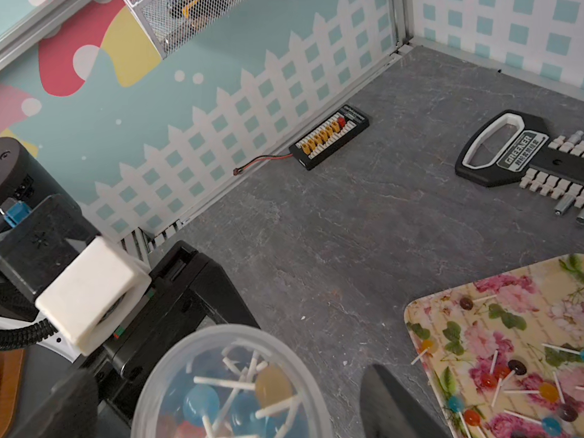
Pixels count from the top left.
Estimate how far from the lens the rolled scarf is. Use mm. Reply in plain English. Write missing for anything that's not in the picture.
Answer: missing
Is there a floral tray in this image?
Answer: yes
what is distance of pixel (353,429) to the camera
Use mm. Reply in plain English.
Answer: That's 449 mm.
How far off is pixel (578,161) from pixel (559,187)? Use mm. Reply in plain English.
Answer: The distance is about 42 mm.
